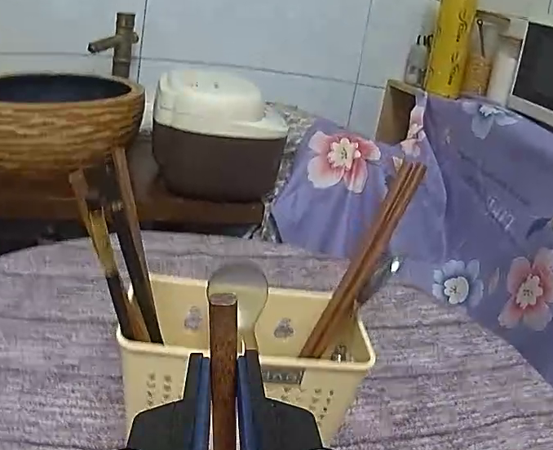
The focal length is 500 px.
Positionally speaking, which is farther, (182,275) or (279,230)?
(279,230)

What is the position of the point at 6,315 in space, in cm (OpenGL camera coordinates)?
(-27.8, -9.4, -46.0)

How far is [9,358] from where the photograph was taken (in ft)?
1.337

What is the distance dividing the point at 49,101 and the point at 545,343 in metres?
1.102

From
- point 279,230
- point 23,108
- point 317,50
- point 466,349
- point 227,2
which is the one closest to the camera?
point 466,349

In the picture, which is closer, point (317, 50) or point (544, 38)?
point (544, 38)

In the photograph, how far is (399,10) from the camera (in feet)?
4.269

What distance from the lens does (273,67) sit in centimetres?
126.3

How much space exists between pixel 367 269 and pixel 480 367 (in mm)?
312

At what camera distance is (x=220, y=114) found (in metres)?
0.766

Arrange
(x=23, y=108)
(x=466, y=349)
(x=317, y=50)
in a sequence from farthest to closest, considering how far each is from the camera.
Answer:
1. (x=317, y=50)
2. (x=23, y=108)
3. (x=466, y=349)

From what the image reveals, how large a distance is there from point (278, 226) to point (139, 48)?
593 millimetres

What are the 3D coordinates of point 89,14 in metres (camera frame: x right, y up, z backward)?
(-0.431, 0.503, -1.050)

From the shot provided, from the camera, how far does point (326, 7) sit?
1234mm

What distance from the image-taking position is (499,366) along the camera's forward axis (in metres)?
0.533

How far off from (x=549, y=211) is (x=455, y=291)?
27.9cm

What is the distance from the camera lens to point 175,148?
0.791 m

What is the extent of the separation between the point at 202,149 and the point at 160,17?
52.7 centimetres

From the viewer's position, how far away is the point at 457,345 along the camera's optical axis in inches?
22.05

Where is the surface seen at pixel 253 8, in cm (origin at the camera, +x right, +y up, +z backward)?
(-4.9, 54.3, -117.7)

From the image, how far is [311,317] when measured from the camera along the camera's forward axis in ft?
1.076

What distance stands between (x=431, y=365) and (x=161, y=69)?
37.65 inches

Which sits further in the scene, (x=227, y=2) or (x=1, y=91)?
(x=227, y=2)
